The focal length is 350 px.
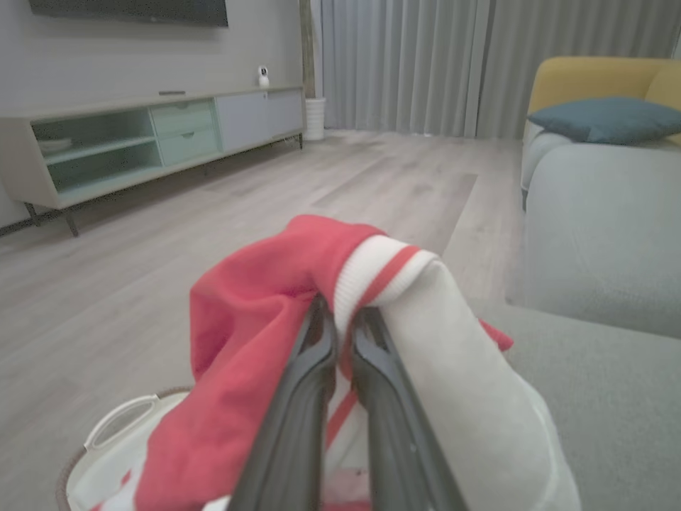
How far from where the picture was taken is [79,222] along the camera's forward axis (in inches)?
65.20

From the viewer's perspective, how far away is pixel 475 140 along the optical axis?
3.249 m

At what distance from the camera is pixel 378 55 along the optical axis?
3.522 metres

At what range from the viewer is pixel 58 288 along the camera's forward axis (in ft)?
3.737

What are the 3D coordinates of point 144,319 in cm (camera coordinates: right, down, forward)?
(-56.3, 18.5, 98.2)

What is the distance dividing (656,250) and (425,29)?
343.2cm

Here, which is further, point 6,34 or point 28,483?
point 6,34

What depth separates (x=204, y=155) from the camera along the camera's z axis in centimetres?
207.2

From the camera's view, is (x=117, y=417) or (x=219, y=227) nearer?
(x=117, y=417)

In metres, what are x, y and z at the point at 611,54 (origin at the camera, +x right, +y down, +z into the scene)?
(2.211, -1.644, 2.778)

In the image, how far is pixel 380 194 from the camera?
193.9 cm

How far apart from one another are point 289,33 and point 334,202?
215.7 cm

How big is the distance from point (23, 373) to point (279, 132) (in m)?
2.286

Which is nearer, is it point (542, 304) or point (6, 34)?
point (542, 304)

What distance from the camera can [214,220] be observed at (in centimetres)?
163.9

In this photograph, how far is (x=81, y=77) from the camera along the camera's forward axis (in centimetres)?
171.0

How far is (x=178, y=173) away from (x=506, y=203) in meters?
2.082
